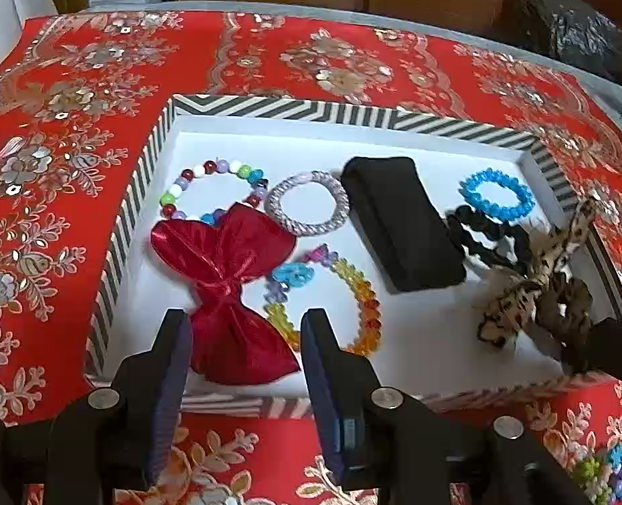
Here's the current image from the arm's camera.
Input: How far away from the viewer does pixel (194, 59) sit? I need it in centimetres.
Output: 40.5cm
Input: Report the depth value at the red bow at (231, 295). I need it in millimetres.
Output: 210mm
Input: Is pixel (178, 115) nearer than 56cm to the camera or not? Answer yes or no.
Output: yes
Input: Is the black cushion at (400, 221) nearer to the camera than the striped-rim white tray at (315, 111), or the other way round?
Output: the black cushion
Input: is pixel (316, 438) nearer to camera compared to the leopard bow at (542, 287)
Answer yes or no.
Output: yes
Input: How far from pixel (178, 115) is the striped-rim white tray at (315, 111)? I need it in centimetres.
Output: 10.8cm
